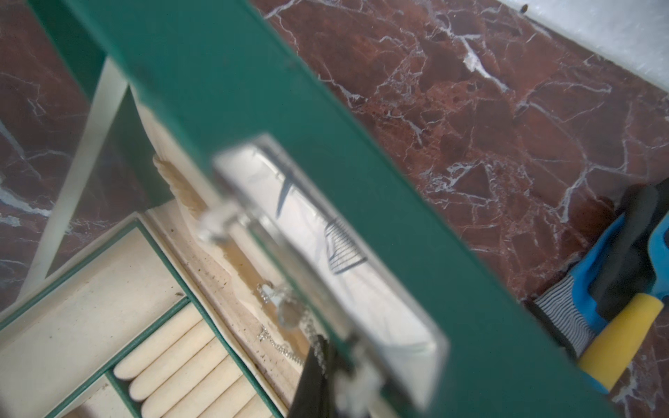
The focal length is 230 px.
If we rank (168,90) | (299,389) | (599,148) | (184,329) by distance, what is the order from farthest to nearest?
(599,148) > (184,329) > (299,389) > (168,90)

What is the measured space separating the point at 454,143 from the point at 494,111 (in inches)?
2.69

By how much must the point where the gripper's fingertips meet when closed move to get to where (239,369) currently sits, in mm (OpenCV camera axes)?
(-62, 53, 70)

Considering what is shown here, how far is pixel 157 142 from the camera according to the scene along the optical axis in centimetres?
12.6

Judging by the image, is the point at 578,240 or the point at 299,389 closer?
the point at 299,389

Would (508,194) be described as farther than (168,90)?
Yes

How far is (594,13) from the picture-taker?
1.026 ft

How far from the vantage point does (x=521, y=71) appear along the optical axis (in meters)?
0.296

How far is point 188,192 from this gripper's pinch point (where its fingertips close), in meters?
0.116

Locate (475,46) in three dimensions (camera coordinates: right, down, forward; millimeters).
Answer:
(188, -194, 297)

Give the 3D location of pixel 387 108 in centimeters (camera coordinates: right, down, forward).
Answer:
(7.0, -11.1, 27.2)

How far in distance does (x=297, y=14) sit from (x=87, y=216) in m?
0.303

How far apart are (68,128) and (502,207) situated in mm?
466

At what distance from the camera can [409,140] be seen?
0.877 feet

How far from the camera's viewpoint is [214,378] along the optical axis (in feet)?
0.537

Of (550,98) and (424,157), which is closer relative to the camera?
(424,157)

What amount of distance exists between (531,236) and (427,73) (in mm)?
212

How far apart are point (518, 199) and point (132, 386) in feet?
1.261

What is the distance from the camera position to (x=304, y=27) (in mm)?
281

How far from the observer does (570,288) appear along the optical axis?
244 millimetres

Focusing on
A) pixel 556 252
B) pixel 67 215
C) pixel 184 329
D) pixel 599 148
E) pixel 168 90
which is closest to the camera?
pixel 168 90

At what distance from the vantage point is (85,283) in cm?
17.9

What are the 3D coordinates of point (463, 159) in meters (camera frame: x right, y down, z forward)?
(0.157, -0.055, 0.269)

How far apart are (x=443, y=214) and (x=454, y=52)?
0.194m

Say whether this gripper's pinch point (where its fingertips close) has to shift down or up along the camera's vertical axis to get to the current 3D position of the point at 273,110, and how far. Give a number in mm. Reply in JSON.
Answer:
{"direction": "up", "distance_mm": 66}

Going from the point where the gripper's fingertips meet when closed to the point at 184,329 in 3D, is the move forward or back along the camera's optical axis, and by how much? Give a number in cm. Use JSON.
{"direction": "forward", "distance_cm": 7.2}

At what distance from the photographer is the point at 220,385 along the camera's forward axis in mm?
163
